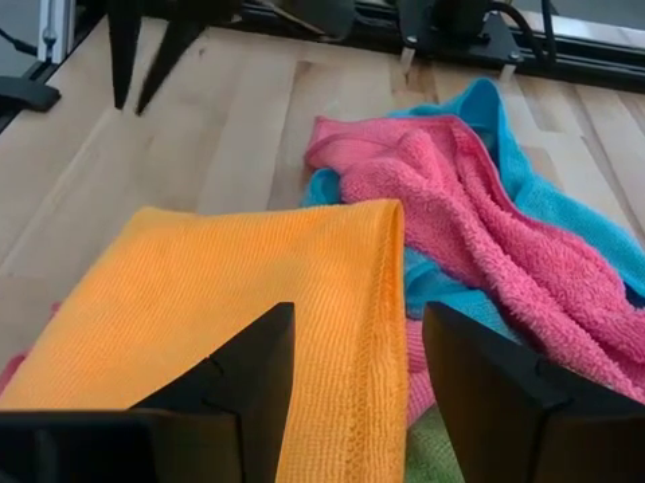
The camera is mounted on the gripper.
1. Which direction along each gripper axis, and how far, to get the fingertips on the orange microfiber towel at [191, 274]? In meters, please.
The gripper should go 0.077 meters left, 0.034 meters down and 0.101 meters forward.
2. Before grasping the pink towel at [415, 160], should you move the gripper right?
yes
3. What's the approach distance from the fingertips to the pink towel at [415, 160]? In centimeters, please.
18.4 centimeters more.
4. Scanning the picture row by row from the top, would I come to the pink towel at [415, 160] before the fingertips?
Yes.
